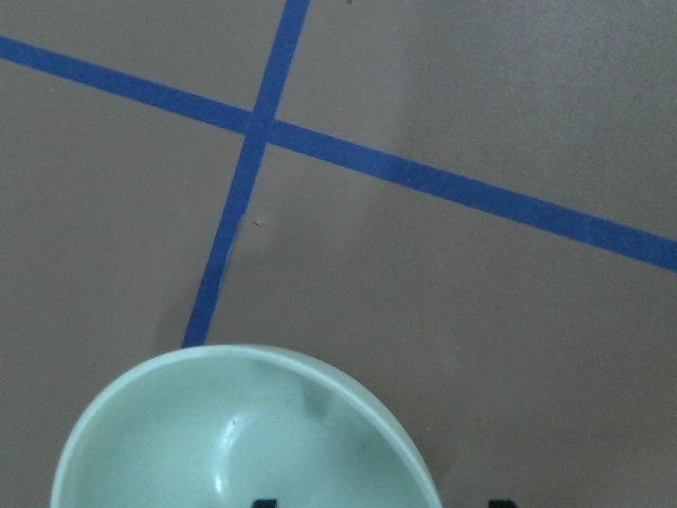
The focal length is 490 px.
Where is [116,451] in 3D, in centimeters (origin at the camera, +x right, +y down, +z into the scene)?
(-8.2, 7.3, 17.9)

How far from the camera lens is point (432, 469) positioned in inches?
7.54

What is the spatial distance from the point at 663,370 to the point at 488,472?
0.073 m

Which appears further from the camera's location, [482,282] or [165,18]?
[165,18]

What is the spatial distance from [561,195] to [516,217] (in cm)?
1.7

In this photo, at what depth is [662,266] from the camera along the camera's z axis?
6.70 inches

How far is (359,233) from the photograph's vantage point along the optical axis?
0.194m

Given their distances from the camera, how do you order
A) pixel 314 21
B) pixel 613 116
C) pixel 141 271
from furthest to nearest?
pixel 141 271
pixel 314 21
pixel 613 116

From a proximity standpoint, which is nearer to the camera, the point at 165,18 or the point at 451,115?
the point at 451,115

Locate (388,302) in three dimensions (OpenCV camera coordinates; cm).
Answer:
(2.0, 2.0, 19.3)

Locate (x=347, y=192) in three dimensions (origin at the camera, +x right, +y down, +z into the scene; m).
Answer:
(0.003, -0.024, 0.195)

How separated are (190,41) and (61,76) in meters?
0.066

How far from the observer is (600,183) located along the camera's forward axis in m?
0.174

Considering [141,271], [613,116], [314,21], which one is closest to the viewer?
[613,116]

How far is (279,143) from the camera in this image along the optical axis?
200 mm

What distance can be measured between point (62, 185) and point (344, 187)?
0.437ft

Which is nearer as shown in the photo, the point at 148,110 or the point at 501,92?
the point at 501,92

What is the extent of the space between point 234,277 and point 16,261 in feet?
0.369

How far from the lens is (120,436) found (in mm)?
178

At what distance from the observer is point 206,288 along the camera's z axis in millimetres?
210

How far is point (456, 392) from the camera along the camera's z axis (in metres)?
0.188

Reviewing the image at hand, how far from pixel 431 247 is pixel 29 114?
0.195 m

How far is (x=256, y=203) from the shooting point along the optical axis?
0.669 ft
